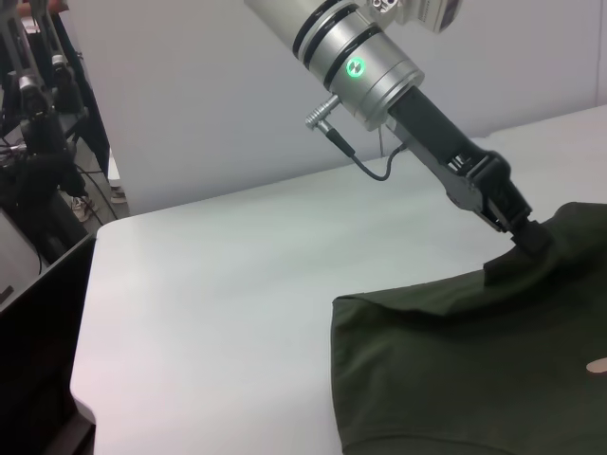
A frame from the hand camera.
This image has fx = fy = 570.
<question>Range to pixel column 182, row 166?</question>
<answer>Roughly 859 mm from the viewpoint.</answer>
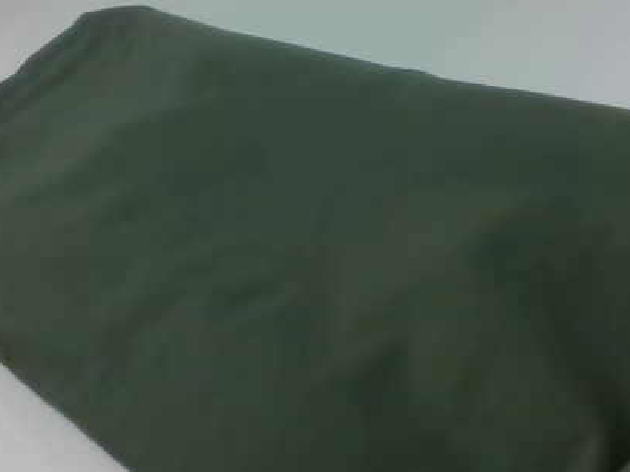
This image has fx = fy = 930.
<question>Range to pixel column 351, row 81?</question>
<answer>Roughly 482 mm from the viewpoint.</answer>
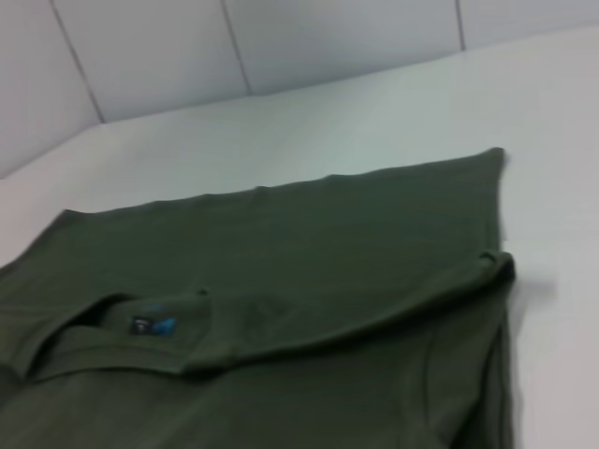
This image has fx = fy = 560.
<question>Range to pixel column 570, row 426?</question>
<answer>Roughly 264 mm from the viewpoint.</answer>
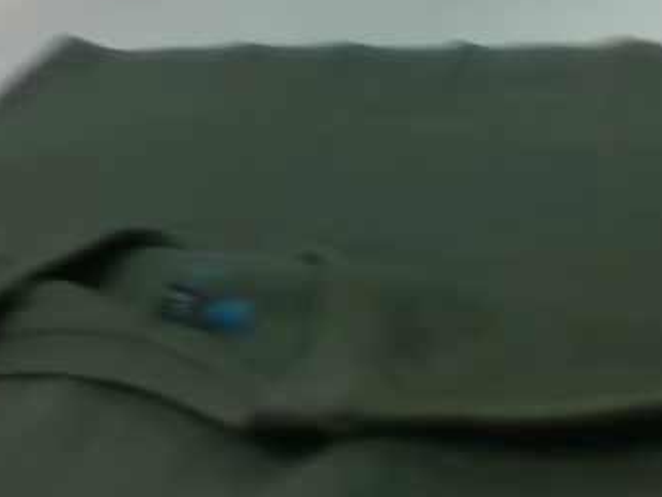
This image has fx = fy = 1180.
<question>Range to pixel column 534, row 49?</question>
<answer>Roughly 556 mm from the viewpoint.</answer>
